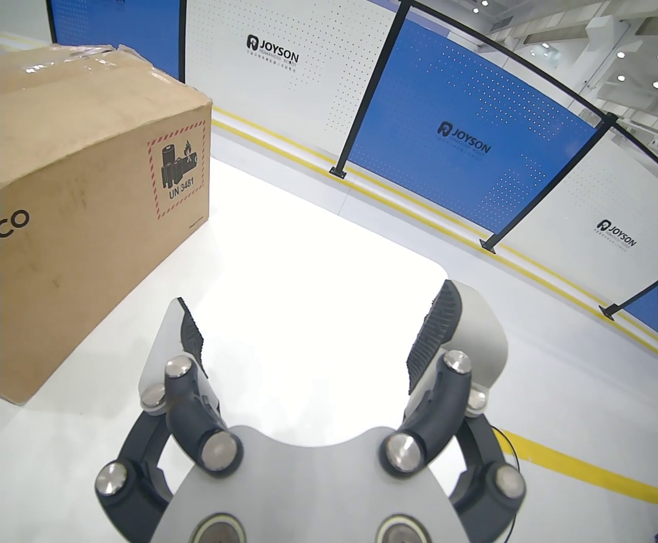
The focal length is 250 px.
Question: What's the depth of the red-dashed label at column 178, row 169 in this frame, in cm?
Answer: 25.1 centimeters

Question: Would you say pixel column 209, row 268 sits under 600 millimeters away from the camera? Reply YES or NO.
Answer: YES

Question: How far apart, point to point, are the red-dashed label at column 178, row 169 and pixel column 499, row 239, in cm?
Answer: 242.9 centimeters

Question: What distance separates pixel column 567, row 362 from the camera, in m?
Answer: 1.429 meters

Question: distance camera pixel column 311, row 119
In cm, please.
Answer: 199.1 centimeters

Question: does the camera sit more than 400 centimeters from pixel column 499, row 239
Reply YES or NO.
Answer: NO

